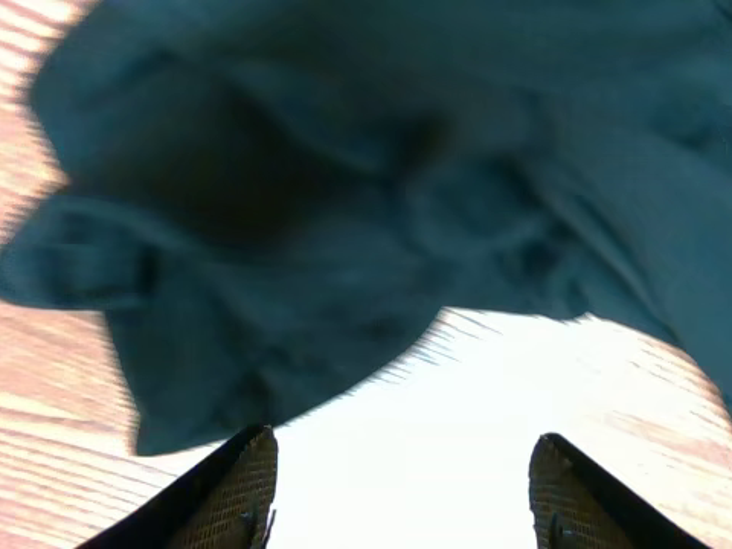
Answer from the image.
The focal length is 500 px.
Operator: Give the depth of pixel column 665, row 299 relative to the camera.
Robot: 17.2 cm
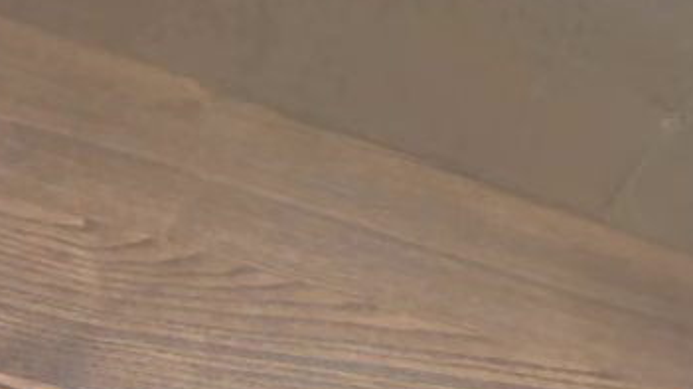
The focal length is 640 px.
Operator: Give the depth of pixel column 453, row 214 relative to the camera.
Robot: 56.6 cm
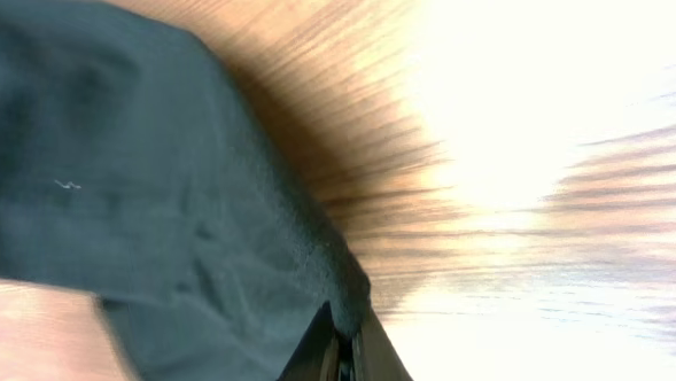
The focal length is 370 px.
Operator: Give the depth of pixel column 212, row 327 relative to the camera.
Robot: 25.9 cm
